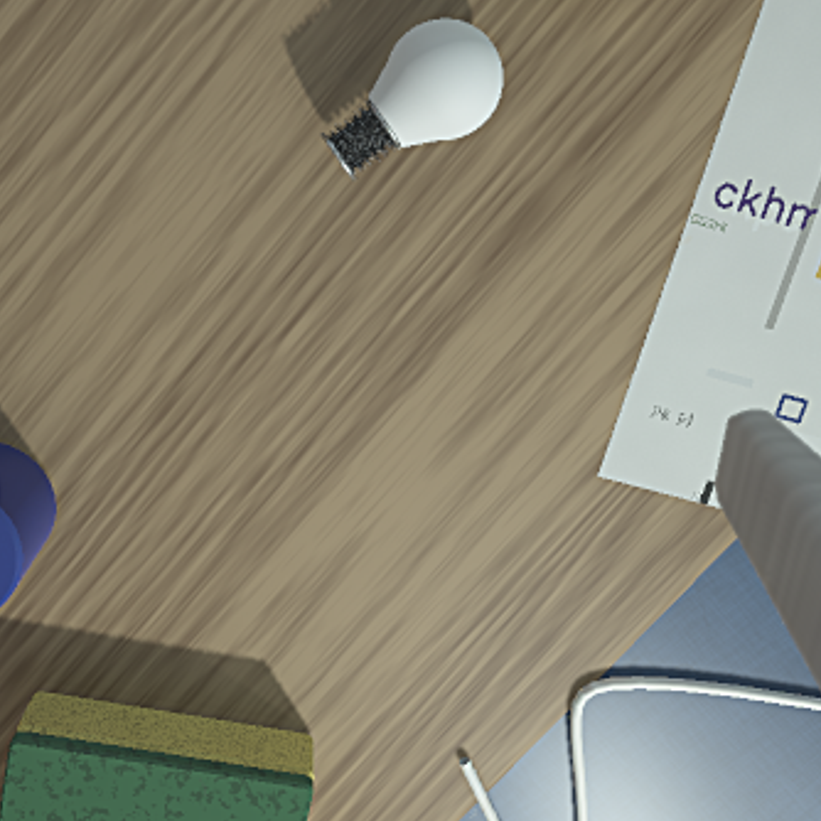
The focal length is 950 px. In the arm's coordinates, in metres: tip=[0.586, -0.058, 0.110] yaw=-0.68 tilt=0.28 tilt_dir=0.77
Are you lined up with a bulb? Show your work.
Bulb: at (424, 94)
Going straight down, the gripper lands at: (334, 272)
Gap right in the picture ~ 0.024 m
Gap up in the picture ~ 0.053 m
Picture right, in the arm's axes = (cos(yaw), sin(yaw)) = (cos(-0.68), sin(-0.68)) = (0.778, -0.629)
Picture up, in the arm's axes = (-sin(yaw), cos(yaw)) = (0.629, 0.778)
Move = gap right * picture right + gap up * picture up = 0.024 * (0.778, -0.629) + 0.053 * (0.629, 0.778) = (0.052, 0.026) m
Goal = tip + move = (0.586, -0.058) + (0.052, 0.026) = (0.638, -0.032) m
Distance to move = sqrt(0.052**2 + 0.026**2) = 0.058 m
Lined up (within 0.02 m)? 0.058 >= 0.02, so no
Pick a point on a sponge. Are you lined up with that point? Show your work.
Sponge: at (148, 807)
Going straight down, the gripper lands at: (334, 272)
Gap right in the picture ~ -0.061 m
Gap up in the picture ~ -0.164 m
Picture right, in the arm's axes = (cos(yaw), sin(yaw)) = (cos(-0.68), sin(-0.68)) = (0.778, -0.629)
Picture up, in the arm's axes = (-sin(yaw), cos(yaw)) = (0.629, 0.778)
Move = gap right * picture right + gap up * picture up = -0.061 * (0.778, -0.629) + (-0.164) * (0.629, 0.778) = (-0.151, -0.089) m
Goal = tip + move = (0.586, -0.058) + (-0.151, -0.089) = (0.435, -0.147) m
Distance to move = sqrt((-0.151)**2 + (-0.089)**2) = 0.175 m
Lined up (within 0.02 m)? 0.175 >= 0.02, so no
